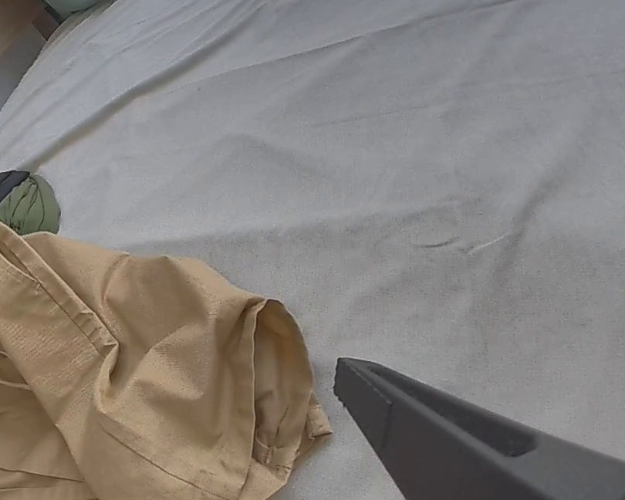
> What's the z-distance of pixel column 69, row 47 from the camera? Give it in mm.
Maybe 873mm.
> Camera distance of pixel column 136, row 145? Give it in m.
Approximately 0.512m.
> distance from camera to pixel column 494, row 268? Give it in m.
0.301m, roughly.
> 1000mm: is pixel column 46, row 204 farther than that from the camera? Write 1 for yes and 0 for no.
0
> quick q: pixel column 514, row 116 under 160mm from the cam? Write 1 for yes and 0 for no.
0
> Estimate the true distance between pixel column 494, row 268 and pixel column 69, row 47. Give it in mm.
Around 1130mm, point to point.
